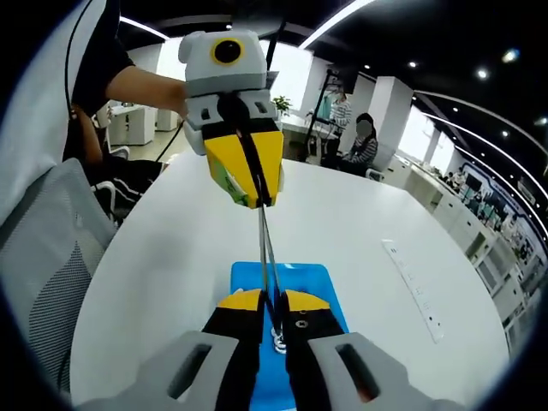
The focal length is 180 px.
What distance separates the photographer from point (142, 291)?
173 millimetres

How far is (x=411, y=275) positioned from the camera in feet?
1.020

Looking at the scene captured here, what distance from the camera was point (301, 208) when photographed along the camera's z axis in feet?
1.439

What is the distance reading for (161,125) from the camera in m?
3.094

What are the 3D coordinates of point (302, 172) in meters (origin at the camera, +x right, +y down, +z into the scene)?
(0.099, -0.133, 0.640)

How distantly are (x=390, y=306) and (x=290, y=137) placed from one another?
2.944 meters

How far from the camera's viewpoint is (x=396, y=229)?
18.28 inches

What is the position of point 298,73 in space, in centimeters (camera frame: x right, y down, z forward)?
(53.9, -319.2, 333.3)

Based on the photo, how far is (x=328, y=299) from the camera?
19.4 centimetres

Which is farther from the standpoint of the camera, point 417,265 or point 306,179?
point 306,179

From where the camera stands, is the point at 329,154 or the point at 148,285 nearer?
the point at 148,285

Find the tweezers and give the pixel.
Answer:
(266, 258)

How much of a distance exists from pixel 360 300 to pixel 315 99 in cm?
454.8

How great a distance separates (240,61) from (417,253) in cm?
57.7

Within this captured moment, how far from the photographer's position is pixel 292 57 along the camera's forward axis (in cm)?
309.6

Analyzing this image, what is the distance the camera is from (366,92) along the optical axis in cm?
348.9

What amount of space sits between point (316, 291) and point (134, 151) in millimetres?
3219

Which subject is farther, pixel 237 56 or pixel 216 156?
pixel 237 56
